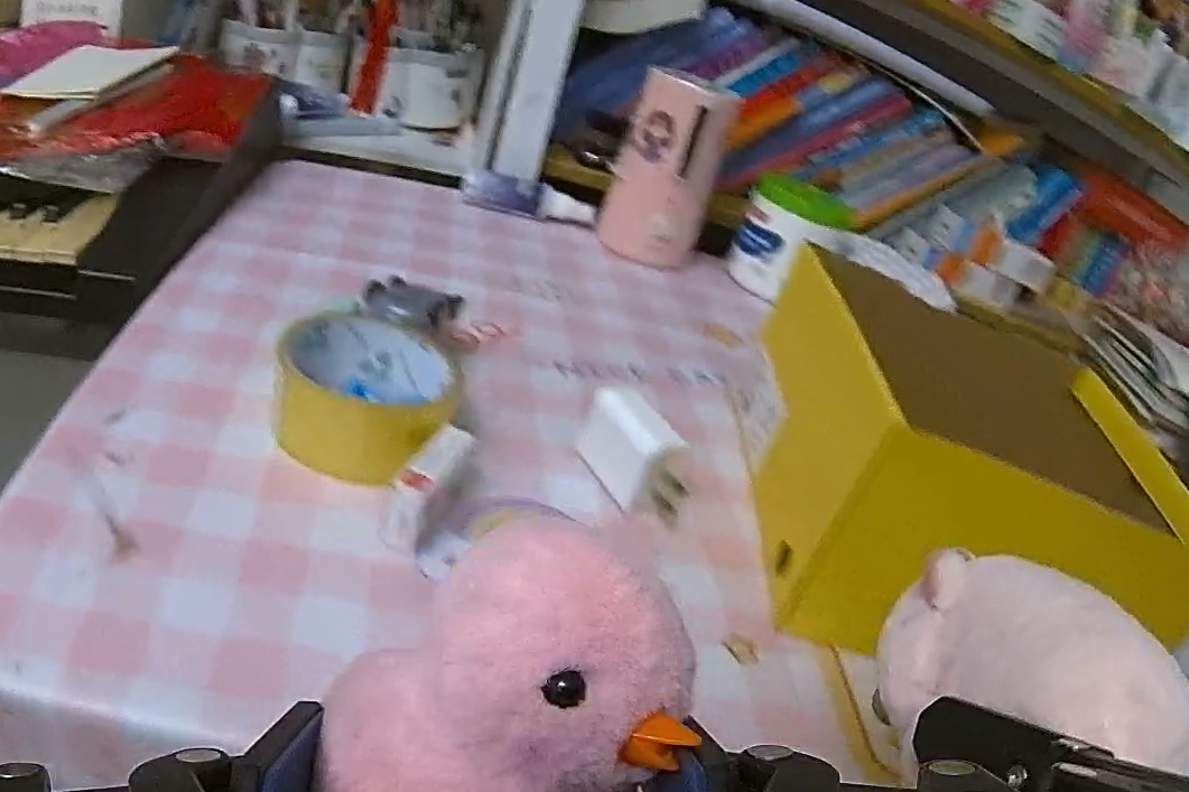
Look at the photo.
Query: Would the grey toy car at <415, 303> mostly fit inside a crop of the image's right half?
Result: No.
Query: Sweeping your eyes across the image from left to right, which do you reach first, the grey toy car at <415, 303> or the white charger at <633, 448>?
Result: The grey toy car.
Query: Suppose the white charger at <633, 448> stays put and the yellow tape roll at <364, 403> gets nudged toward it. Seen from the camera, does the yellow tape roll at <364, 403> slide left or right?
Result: Right.
